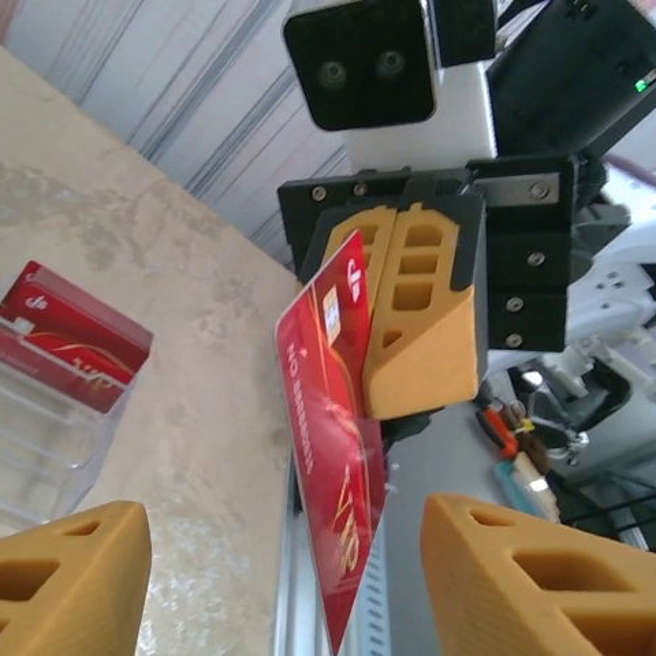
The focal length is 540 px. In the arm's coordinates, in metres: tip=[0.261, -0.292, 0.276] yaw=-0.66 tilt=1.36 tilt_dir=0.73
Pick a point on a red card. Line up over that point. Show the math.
Red card: pixel (323, 334)
Spot straight below the gripper: below the image
Error right in the image ≈ -0.003 m
Error up in the image ≈ 0.032 m
Image right, in the arm's axes = (cos(yaw), sin(yaw)) = (cos(-0.66), sin(-0.66)) = (0.790, -0.613)
Image up, in the arm's axes = (-sin(yaw), cos(yaw)) = (0.613, 0.790)
Move = error right * image right + error up * image up = -0.003 * (0.790, -0.613) + 0.032 * (0.613, 0.790) = (0.017, 0.027) m
Target = tip + move = (0.261, -0.292) + (0.017, 0.027) = (0.278, -0.265) m
Distance to move = sqrt(0.017^2 + 0.027^2) = 0.032 m
Lined up before the move (within 0.02 m)? 0.032 >= 0.02, so no
